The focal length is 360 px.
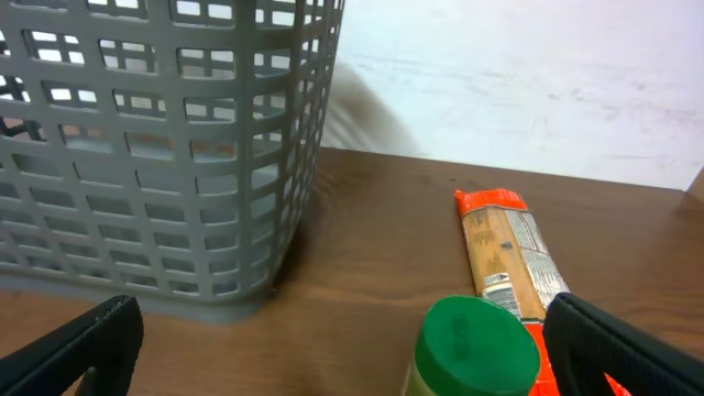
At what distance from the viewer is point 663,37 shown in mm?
501

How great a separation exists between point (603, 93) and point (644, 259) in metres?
0.27

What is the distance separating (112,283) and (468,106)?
0.53 m

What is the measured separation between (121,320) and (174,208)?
152 millimetres

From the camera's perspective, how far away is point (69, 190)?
0.682 ft

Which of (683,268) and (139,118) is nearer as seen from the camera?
(139,118)

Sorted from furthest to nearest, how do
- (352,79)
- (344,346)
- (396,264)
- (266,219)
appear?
(352,79) → (396,264) → (344,346) → (266,219)

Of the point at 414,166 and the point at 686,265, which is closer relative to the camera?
the point at 686,265

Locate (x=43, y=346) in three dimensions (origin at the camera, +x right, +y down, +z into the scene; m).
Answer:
(-0.057, 0.028, 0.066)

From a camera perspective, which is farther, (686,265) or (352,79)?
(352,79)

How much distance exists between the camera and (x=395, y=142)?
0.62m

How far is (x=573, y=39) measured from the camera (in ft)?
1.68

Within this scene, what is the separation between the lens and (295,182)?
0.968 feet

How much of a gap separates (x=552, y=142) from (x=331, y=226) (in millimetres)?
416

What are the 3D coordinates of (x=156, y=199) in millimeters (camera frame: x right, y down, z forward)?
(-112, 2, 208)

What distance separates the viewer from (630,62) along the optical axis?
0.52 m

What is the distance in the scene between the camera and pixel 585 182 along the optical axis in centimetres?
59.6

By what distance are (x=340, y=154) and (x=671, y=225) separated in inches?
19.55

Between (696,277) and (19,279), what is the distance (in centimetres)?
67.1

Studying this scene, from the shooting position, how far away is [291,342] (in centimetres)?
28.5

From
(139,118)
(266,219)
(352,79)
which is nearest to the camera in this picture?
(139,118)

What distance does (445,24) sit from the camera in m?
0.52

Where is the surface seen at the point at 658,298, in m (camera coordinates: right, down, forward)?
(0.322, 0.106, 0.368)
